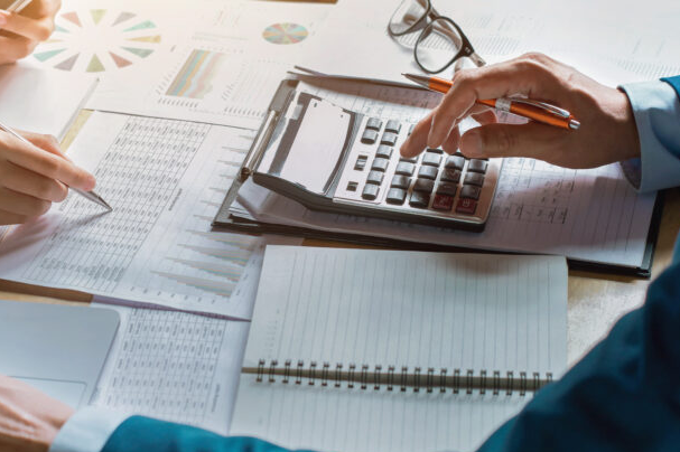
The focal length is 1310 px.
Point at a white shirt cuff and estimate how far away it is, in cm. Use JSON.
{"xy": [658, 138], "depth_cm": 91.0}
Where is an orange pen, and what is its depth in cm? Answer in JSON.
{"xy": [509, 104], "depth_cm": 92.0}
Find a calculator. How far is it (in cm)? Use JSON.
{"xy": [364, 166], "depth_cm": 92.4}
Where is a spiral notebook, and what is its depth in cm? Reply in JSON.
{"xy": [398, 347], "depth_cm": 82.3}
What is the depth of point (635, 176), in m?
0.916
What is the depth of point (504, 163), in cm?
94.5
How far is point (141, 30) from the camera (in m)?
1.145
